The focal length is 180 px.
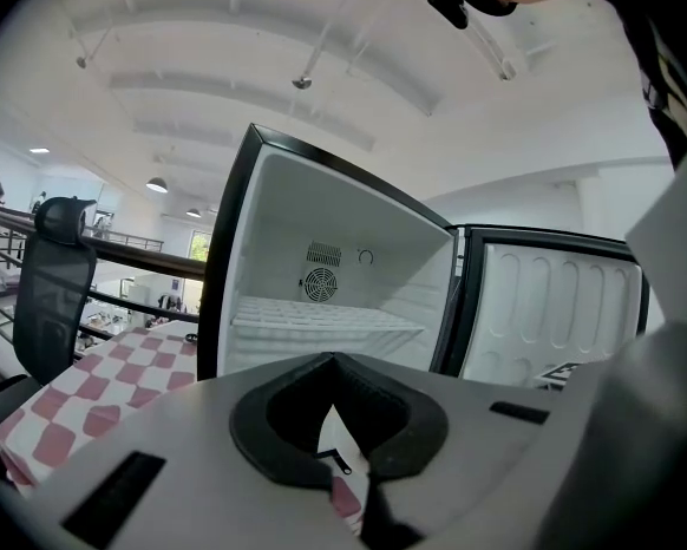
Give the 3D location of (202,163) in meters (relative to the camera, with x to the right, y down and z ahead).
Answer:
(-3.550, -2.827, 3.269)

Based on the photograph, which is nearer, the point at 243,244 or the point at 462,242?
the point at 243,244

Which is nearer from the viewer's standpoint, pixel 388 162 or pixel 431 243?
pixel 431 243

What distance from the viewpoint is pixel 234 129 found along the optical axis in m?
2.519

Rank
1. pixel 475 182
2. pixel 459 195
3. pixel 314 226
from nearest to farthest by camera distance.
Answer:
pixel 314 226 < pixel 475 182 < pixel 459 195

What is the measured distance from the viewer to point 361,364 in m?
0.092

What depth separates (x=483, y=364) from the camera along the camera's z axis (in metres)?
0.260

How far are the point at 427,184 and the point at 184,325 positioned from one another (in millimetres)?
2597

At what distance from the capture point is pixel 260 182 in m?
0.163

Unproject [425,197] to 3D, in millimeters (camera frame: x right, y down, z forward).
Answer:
(1028, -952, 2008)

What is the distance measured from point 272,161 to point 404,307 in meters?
0.378

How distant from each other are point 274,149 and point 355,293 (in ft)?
1.206

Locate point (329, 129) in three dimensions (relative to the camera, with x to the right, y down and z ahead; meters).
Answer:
(-0.216, -2.658, 2.674)

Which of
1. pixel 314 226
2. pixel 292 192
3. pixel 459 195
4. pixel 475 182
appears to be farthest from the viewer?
pixel 459 195

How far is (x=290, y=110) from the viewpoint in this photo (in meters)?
2.275

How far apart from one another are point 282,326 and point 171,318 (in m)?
0.687

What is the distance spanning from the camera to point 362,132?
270.4 cm

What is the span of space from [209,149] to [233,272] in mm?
4984

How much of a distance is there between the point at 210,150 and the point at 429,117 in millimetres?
4499

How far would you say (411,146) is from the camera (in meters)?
2.237

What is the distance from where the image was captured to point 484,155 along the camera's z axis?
1.343 meters

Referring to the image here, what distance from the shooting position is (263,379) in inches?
2.73

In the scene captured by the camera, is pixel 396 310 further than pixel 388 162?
No
